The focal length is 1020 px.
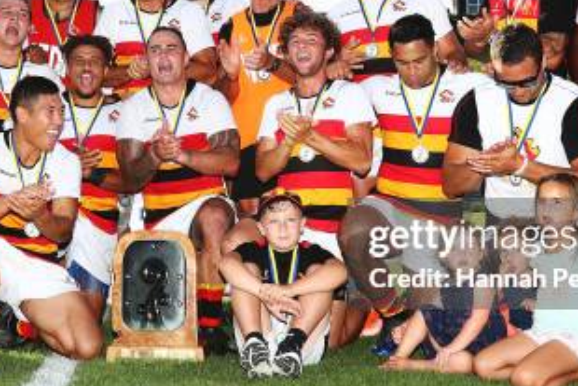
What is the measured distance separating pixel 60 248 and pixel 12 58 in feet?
4.14

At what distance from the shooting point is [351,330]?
592 cm

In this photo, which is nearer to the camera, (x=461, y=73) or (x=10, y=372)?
(x=10, y=372)

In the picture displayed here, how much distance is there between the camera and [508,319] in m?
5.33

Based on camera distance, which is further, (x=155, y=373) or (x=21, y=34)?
(x=21, y=34)

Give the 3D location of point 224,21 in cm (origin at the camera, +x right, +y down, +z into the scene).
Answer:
(-44, -118, 693)

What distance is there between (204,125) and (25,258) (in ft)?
4.09

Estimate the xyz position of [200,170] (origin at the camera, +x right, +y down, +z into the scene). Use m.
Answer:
(-0.49, -0.12, 5.65)

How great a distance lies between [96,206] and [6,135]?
2.80 ft

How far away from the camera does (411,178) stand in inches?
227

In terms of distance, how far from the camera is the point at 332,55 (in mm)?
5860

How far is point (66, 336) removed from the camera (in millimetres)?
5358

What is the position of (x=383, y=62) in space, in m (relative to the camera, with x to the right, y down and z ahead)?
(0.58, -0.81, 6.30)

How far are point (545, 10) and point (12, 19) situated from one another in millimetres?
3172

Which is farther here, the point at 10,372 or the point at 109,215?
the point at 109,215

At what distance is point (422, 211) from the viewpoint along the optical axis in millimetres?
5701

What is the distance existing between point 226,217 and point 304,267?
66 centimetres

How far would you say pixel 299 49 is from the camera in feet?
18.3

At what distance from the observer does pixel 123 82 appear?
6243 mm

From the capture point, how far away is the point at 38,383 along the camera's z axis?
485 cm

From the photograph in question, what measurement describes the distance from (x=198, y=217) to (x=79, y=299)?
0.80 meters
